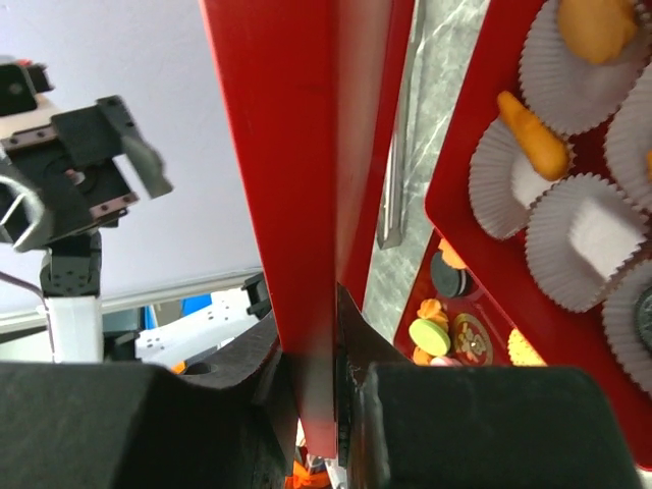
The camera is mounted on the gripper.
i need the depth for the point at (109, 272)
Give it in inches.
34.8 inches, roughly.
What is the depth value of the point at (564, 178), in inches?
About 9.3 inches from the camera.
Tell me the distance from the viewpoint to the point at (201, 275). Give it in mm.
The depth is 989 millimeters.
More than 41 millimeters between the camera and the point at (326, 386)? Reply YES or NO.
YES
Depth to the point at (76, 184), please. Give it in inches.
The depth is 13.3 inches.
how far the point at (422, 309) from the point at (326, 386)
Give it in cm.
Somewhere around 33.5 centimeters.
